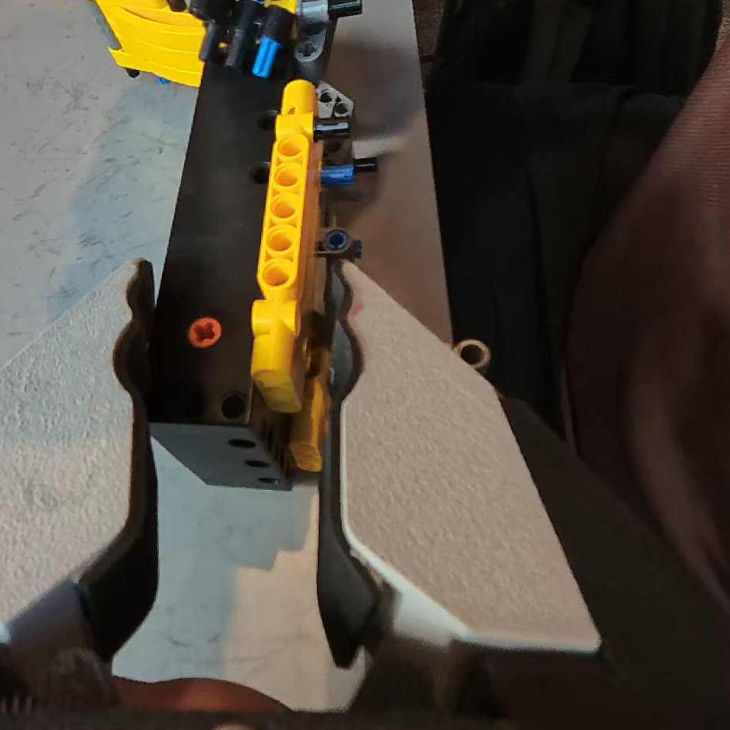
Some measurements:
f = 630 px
Depth reading at the spot at pixel (353, 539)?
1: 19 millimeters 2: 74 millimeters 3: 38 millimeters 4: 147 millimeters
-> 2
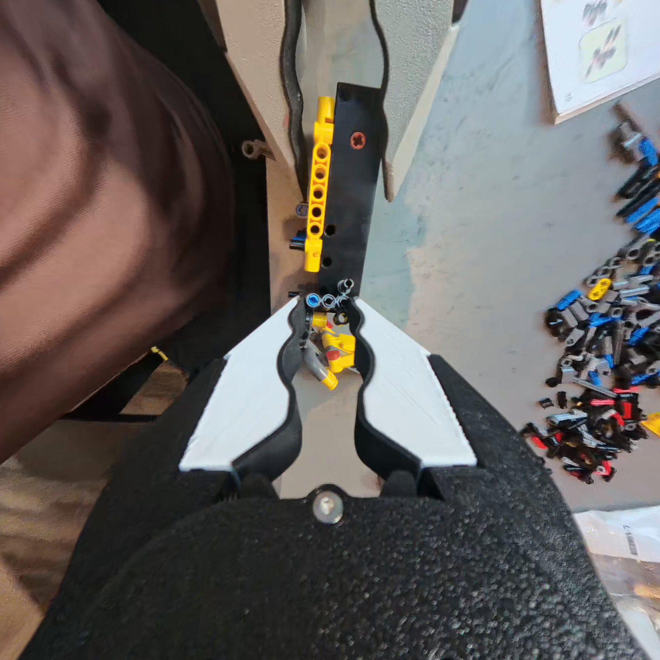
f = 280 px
Depth reading at the spot at pixel (100, 187)?
1: 175 millimeters 2: 324 millimeters 3: 95 millimeters 4: 598 millimeters
-> 1
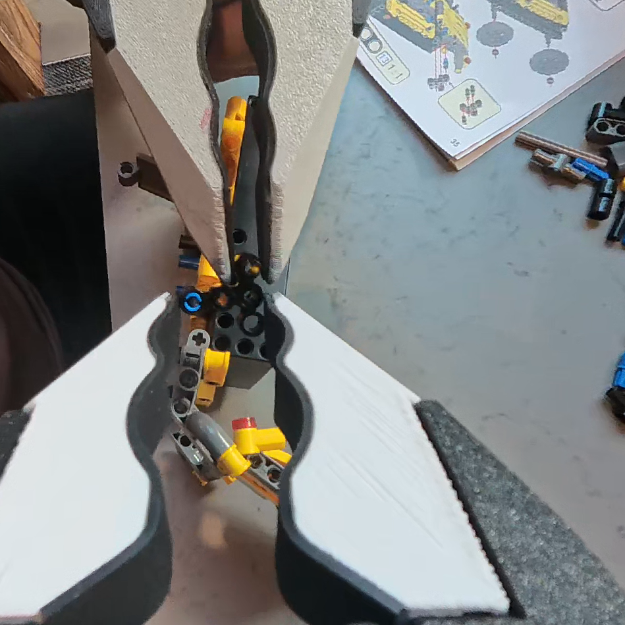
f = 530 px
Depth reading at the spot at pixel (388, 81)?
1: 602 millimeters 2: 280 millimeters
-> 2
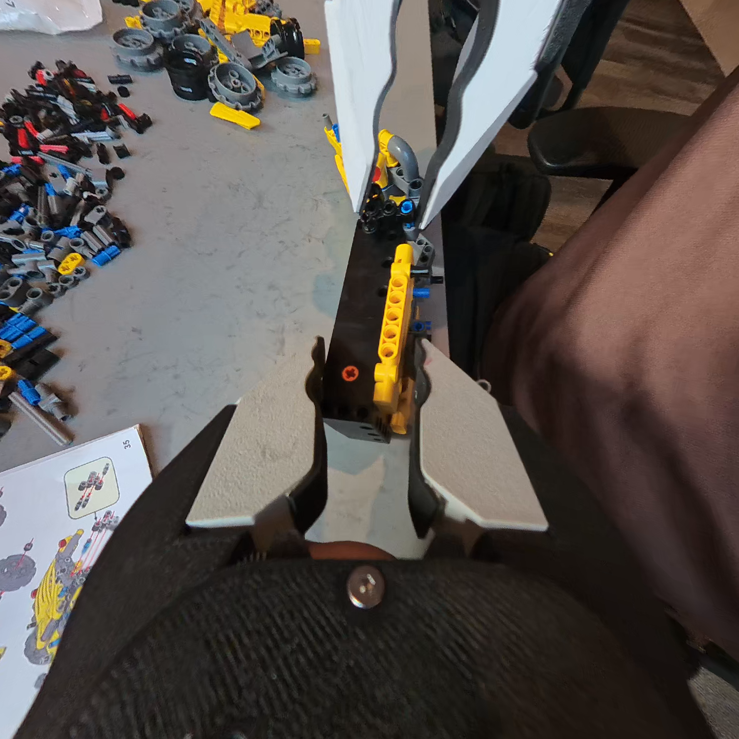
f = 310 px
Depth reading at the spot at pixel (352, 483)?
1: 100 millimeters 2: 36 millimeters 3: 60 millimeters 4: 168 millimeters
-> 4
